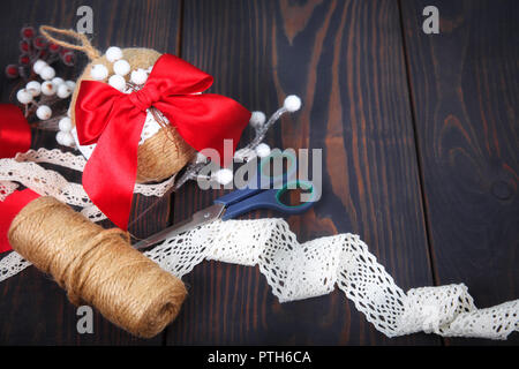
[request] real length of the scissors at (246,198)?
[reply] About 12.8 cm.
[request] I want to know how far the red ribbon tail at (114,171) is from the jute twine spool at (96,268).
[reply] About 6.5 cm.
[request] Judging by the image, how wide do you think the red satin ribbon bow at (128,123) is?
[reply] About 9.8 cm.
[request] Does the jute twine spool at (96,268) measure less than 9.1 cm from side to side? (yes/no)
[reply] Yes.
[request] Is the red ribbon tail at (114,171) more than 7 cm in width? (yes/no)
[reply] No.
